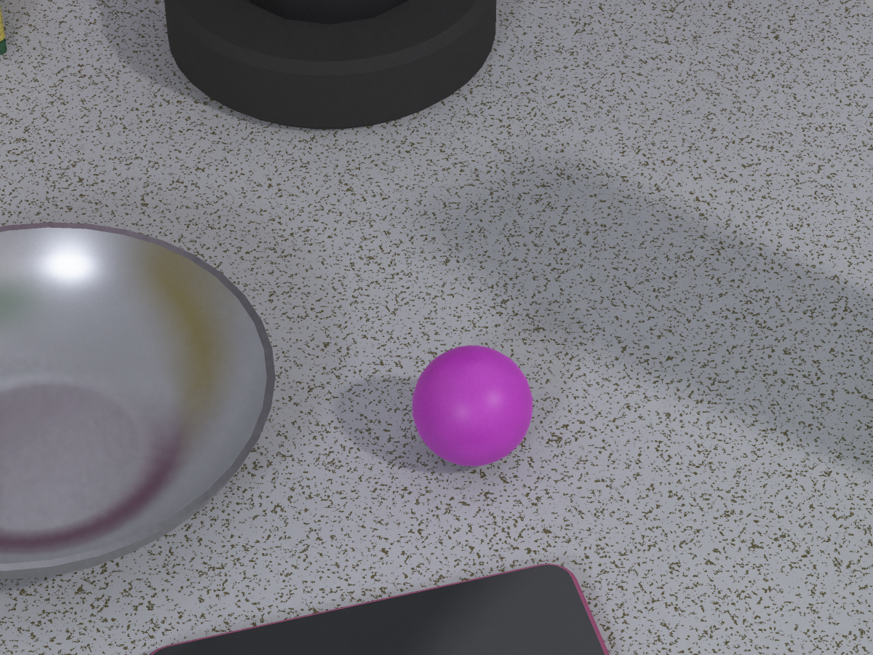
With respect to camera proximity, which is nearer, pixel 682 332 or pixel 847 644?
pixel 847 644

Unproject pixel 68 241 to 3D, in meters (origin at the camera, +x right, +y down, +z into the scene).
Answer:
(-0.137, -0.032, 0.905)

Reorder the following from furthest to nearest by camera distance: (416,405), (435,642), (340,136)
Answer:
(340,136) > (416,405) > (435,642)

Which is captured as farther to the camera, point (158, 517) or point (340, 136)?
point (340, 136)

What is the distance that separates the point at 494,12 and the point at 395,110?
0.069 metres

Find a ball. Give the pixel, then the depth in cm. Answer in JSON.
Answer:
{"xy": [472, 405], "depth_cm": 84.0}

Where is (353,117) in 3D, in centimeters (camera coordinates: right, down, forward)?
(-3.4, -8.7, 100.2)

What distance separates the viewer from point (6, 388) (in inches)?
35.14

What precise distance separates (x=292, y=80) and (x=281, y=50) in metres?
0.013

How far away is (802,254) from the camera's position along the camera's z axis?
0.954m

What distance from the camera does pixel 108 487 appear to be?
2.810 ft

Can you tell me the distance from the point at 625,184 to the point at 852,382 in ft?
0.453

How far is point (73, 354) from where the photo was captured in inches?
35.53

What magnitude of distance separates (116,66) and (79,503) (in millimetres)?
257

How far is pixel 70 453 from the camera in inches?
34.20

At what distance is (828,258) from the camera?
3.122 feet

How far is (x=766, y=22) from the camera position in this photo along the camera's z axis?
3.495 ft

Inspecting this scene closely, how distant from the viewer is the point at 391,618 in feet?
2.651
